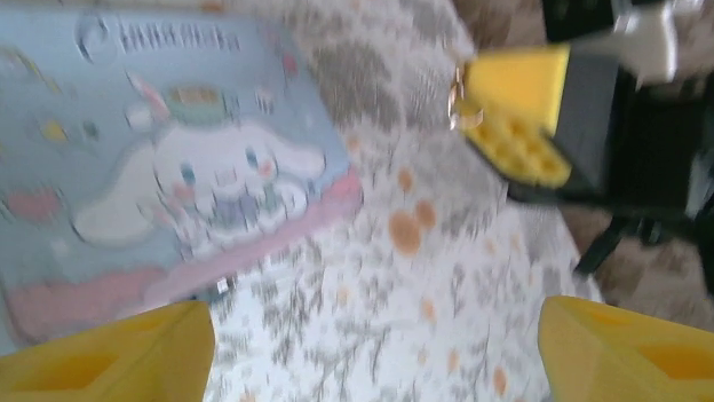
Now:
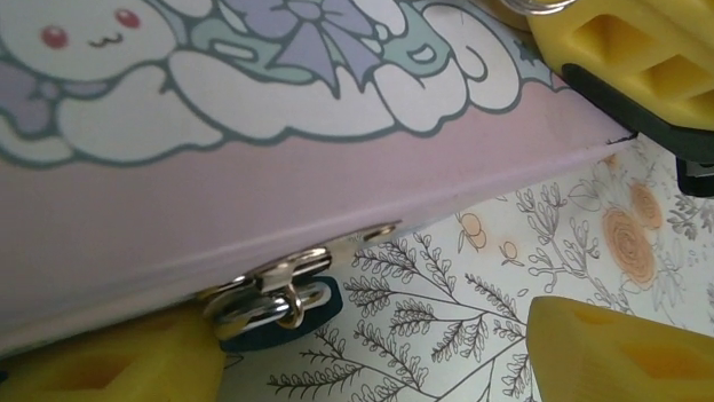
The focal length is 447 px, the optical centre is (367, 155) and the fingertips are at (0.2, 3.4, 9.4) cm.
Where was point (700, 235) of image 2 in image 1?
[462, 237]
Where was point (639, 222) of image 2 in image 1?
[417, 222]
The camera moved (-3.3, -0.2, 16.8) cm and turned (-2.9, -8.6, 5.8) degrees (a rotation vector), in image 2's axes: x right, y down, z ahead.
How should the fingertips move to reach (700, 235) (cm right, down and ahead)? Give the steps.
Same point in image 1: (462, 237)
Lens distortion: small
Corrected for the turn = (462, 237) rotated by (2.9, 8.6, -5.8) degrees = (541, 203)
Shift in x = 541 - 700 = -159 px
Pixels from centre = 541 - 367 = 174 px
Depth = (focal length * move right - pixels from centre * move ahead) / shift = (447 * (-3.3) - 174 * 16.8) / (-159) = (-1475.1 - 2923.2) / (-159) = -4398.3 / (-159) = 27.7 cm
Right of the camera: about 20.9 cm
Down from the camera: about 5.0 cm
Offset = (right, down, depth) - fingertips = (20.9, 5.0, 27.7) - (0.2, 3.4, 9.4) = (20.7, 1.6, 18.3) cm
Is that point where the fingertips would close? no
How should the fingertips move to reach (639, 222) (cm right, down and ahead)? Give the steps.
Same point in image 1: (417, 222)
Lens distortion: small
Corrected for the turn = (417, 222) rotated by (2.9, 8.6, -5.8) degrees = (492, 192)
Shift in x = 492 - 639 = -147 px
Pixels from centre = 492 - 367 = 125 px
Depth = (focal length * move right - pixels from centre * move ahead) / shift = (447 * (-3.3) - 125 * 16.8) / (-147) = (-1475.1 - 2100) / (-147) = -3575.1 / (-147) = 24.3 cm
Right of the camera: about 14.9 cm
Down from the camera: about 3.7 cm
Offset = (right, down, depth) - fingertips = (14.9, 3.7, 24.3) - (0.2, 3.4, 9.4) = (14.7, 0.3, 14.9) cm
Is that point where the fingertips would close? no
